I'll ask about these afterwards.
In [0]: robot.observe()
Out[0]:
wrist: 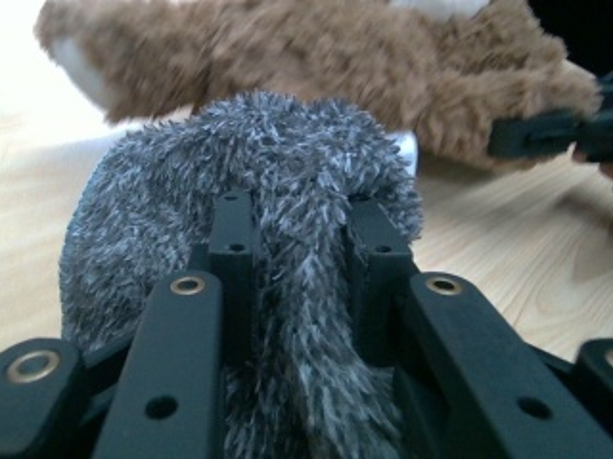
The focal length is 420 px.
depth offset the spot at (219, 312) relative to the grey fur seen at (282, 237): -2.5 cm
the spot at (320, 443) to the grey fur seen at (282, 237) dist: 4.1 cm
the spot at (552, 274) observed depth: 28.1 cm
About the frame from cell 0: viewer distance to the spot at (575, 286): 27.9 cm
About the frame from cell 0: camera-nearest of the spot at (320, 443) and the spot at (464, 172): the spot at (320, 443)
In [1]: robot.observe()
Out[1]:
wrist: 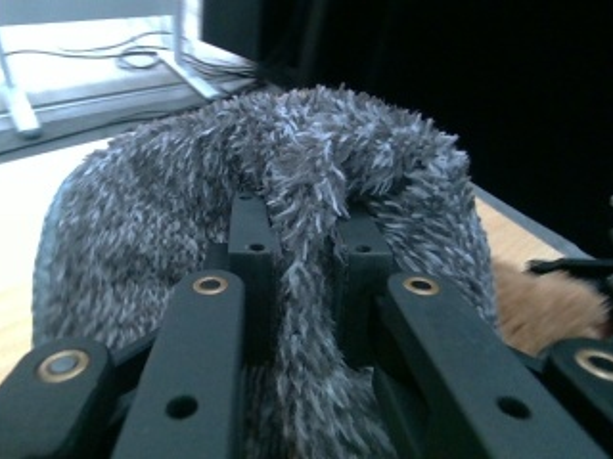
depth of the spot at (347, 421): 7.7 cm
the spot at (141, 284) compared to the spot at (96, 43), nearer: the spot at (141, 284)
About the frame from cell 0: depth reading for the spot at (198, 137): 11.9 cm
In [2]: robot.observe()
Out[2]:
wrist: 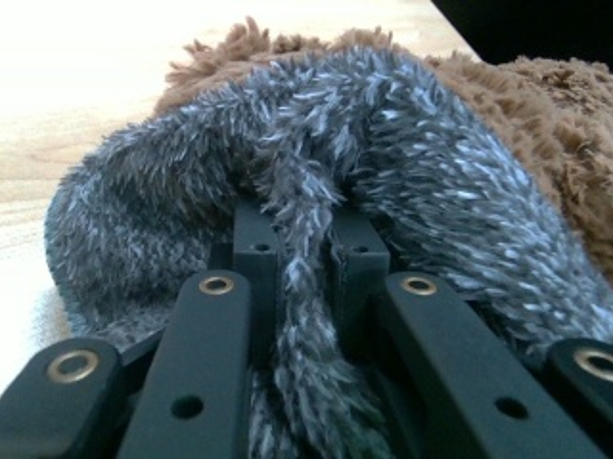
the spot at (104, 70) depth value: 21.0 cm
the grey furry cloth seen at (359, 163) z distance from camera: 10.4 cm
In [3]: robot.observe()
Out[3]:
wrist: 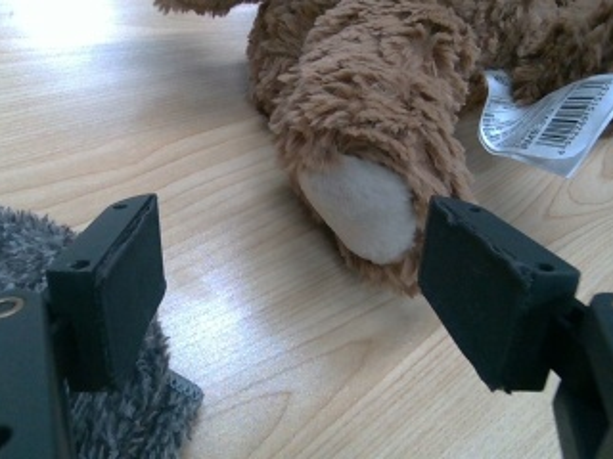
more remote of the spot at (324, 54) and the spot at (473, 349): the spot at (324, 54)
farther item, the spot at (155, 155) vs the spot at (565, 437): the spot at (155, 155)
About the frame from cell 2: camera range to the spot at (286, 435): 7.9 cm
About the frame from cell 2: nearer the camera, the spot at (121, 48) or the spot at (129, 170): the spot at (129, 170)
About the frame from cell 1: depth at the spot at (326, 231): 9.4 cm
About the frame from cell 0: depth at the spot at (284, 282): 8.9 cm
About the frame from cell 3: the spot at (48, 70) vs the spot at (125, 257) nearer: the spot at (125, 257)
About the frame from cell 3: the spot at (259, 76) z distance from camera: 22.1 cm
